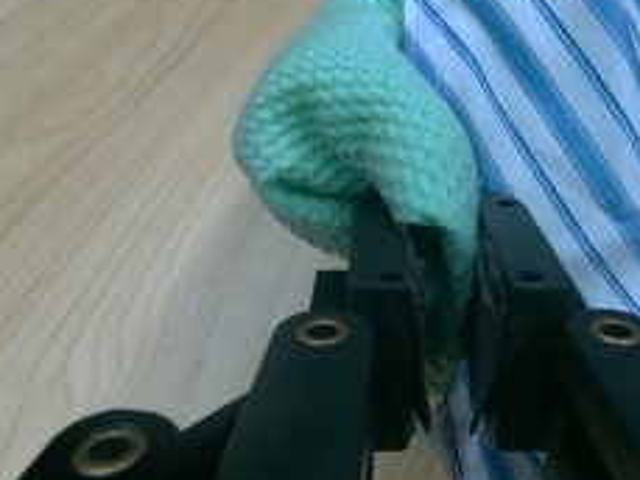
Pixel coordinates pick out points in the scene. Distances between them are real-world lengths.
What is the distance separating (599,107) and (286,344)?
6.9 cm

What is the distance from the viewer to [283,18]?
253mm

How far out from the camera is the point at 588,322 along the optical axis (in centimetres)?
6.9

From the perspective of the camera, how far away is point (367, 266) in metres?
0.081

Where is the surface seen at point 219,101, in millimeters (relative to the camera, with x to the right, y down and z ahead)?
(-36, -51, 232)

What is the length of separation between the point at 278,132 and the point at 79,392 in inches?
4.72

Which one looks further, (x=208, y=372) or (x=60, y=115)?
(x=60, y=115)

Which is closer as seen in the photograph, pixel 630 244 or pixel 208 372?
pixel 630 244

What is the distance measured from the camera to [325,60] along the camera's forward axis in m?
0.092

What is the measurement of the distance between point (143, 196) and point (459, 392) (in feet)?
0.490

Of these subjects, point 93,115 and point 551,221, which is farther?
point 93,115

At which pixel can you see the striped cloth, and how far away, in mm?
(624, 93), 99 mm

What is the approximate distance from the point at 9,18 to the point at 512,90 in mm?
238

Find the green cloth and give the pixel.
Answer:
(359, 135)

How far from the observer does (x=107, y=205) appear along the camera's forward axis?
0.694 feet

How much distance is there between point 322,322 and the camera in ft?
0.240

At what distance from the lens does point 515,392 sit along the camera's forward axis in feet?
0.246

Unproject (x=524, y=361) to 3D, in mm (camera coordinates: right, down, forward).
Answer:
(26, 15, 74)

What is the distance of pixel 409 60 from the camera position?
9.7 centimetres
